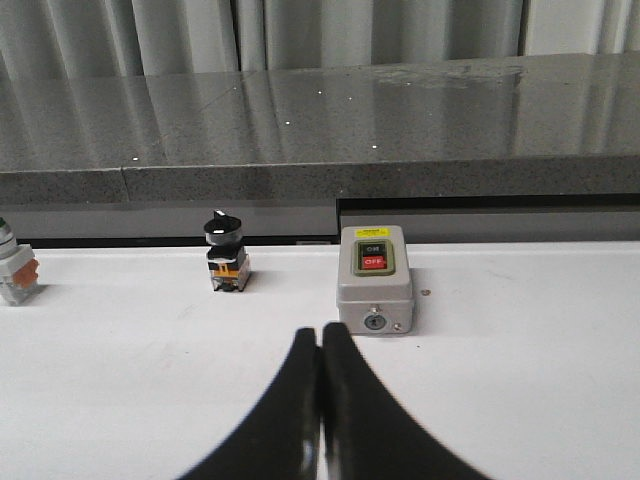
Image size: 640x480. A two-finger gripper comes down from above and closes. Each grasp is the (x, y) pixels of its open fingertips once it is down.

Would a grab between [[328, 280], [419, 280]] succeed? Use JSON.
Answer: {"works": true}

